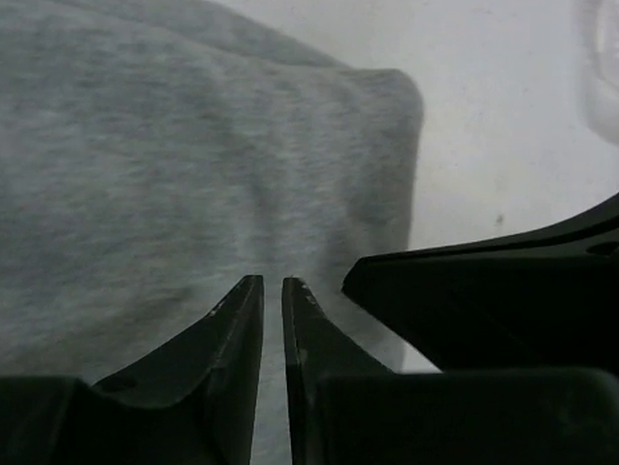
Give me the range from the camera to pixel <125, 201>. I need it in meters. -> about 0.145 meters
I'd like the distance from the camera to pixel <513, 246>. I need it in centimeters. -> about 17.7 centimeters
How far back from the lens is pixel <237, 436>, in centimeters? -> about 10.4 centimeters
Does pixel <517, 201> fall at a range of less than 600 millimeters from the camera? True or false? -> true
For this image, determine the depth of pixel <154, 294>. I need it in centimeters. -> about 15.2 centimeters
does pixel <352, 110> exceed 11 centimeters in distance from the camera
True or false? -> true
